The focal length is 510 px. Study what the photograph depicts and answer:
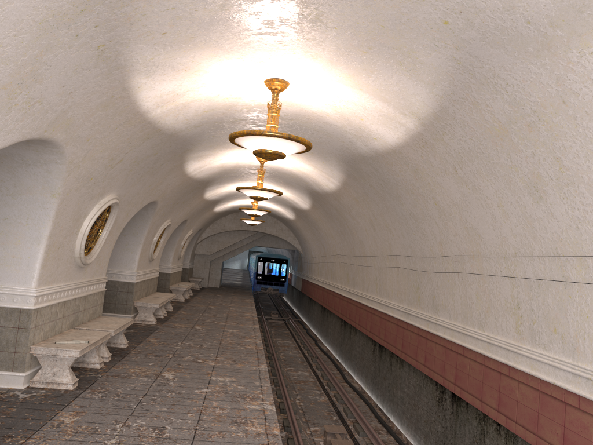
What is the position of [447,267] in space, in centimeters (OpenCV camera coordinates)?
(218, 65, 738)

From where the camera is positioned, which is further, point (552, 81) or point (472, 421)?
point (472, 421)

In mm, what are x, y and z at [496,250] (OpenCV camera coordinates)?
(2279, 313, 5849)

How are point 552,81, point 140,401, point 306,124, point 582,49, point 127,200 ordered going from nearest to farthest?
point 582,49, point 552,81, point 140,401, point 306,124, point 127,200

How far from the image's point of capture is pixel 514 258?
5.51m

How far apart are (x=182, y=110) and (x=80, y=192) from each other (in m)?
1.72

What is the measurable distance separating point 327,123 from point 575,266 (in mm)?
3984

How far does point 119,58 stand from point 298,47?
5.62ft

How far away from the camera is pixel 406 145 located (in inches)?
256

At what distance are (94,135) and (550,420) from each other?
220 inches

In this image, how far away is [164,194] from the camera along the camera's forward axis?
11252 millimetres

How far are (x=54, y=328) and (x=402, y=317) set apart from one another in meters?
5.85

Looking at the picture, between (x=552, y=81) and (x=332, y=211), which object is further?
(x=332, y=211)

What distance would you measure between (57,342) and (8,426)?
1745 millimetres

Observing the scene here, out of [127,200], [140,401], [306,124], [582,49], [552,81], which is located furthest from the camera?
[127,200]

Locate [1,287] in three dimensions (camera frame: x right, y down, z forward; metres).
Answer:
(-3.66, 0.81, 6.37)

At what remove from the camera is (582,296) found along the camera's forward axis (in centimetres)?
448

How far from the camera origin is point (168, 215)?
535 inches

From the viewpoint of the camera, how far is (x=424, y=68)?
184 inches

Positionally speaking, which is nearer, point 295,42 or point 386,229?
point 295,42

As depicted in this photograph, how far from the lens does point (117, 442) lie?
4.91 metres

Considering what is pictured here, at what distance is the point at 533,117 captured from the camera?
413cm

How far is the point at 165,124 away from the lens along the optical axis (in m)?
7.05
